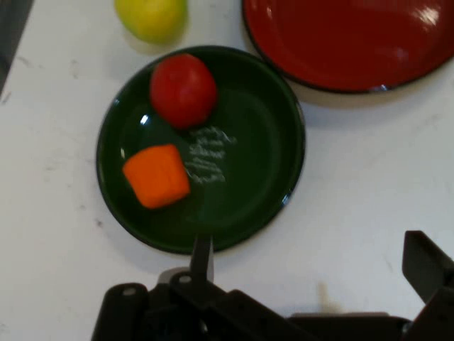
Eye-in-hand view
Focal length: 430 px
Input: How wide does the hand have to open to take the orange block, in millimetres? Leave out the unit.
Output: 54
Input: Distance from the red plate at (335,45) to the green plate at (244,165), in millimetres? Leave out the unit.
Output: 160
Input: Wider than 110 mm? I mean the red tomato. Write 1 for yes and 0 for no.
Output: 0
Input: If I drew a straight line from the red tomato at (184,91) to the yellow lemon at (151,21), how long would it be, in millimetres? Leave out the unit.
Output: 95
